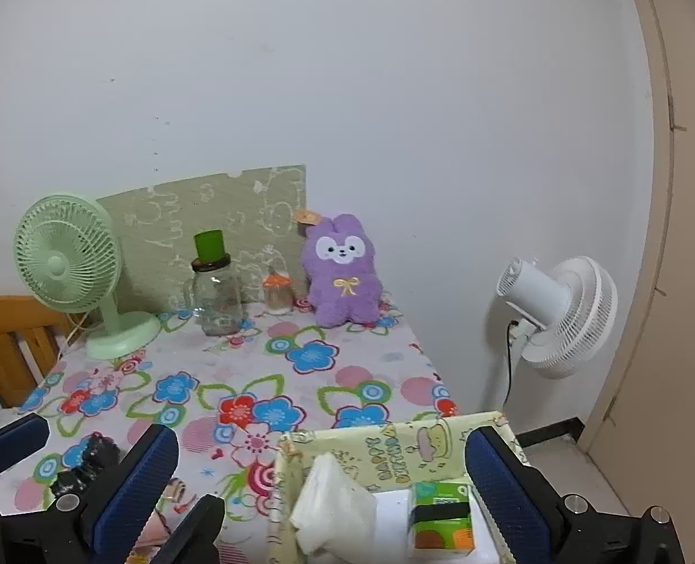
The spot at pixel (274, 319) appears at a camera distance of 653 mm.
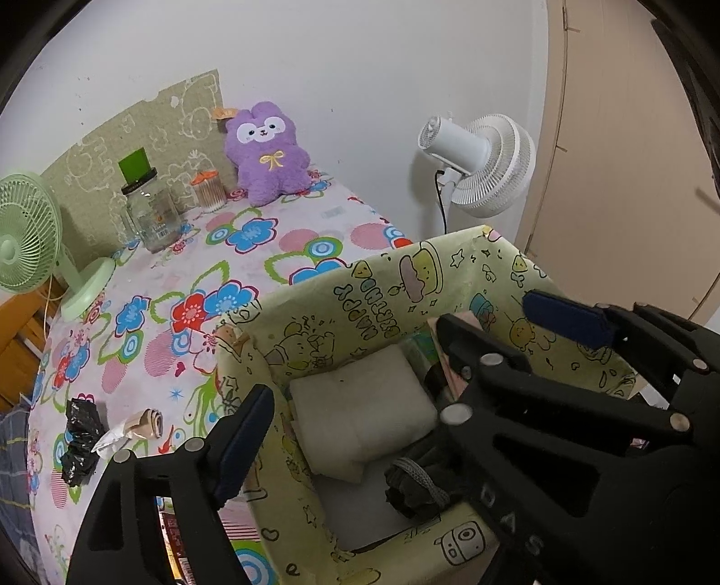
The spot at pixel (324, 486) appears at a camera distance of 147 mm.
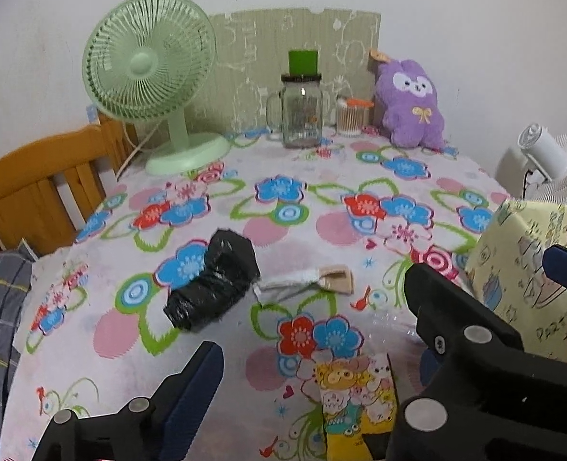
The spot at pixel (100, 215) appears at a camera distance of 415 mm.
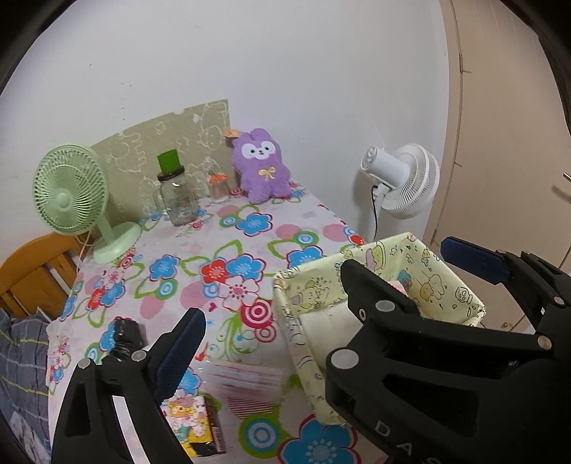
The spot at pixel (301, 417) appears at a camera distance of 186 mm.
